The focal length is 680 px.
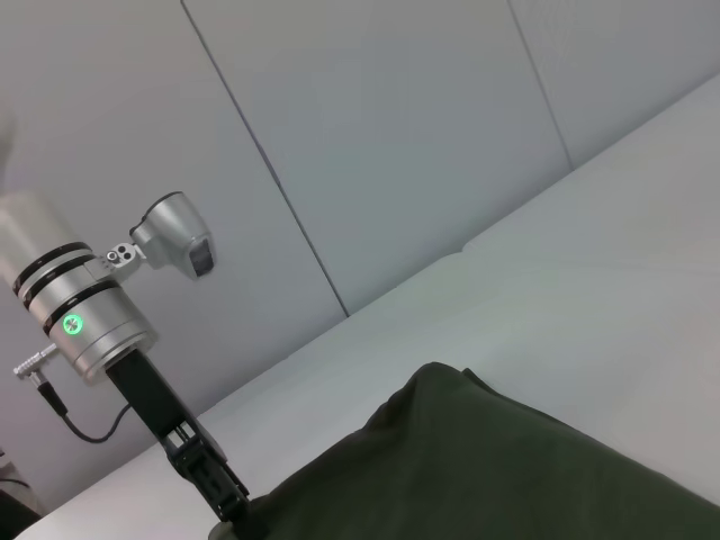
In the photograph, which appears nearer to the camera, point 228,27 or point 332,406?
point 332,406

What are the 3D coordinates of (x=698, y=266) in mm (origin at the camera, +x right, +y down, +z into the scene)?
(261, -5, 542)

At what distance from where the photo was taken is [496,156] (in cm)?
91.0

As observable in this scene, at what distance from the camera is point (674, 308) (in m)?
0.50

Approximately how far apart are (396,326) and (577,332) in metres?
0.23

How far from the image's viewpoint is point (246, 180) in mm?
788

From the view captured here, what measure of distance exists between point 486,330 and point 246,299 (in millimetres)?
310

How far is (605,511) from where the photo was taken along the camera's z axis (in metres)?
0.34

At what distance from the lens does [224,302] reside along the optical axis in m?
0.79

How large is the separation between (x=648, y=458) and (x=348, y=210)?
1.722 ft

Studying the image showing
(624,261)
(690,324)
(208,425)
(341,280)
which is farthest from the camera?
(341,280)

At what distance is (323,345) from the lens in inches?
30.73

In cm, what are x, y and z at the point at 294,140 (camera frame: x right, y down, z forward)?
(-8.5, -15.7, 80.5)

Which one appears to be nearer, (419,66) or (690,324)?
(690,324)

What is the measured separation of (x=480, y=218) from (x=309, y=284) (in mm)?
252

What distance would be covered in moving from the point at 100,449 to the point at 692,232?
0.64m

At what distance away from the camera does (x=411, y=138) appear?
86.1cm

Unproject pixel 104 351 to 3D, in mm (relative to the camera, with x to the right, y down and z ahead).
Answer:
(-159, 48, 417)

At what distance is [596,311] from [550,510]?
22.2cm

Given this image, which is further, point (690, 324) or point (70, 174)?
point (70, 174)

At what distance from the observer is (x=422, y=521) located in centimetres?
40.5

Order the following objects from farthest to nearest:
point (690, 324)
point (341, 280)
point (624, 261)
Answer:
point (341, 280) > point (624, 261) > point (690, 324)

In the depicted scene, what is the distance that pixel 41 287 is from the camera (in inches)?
16.50
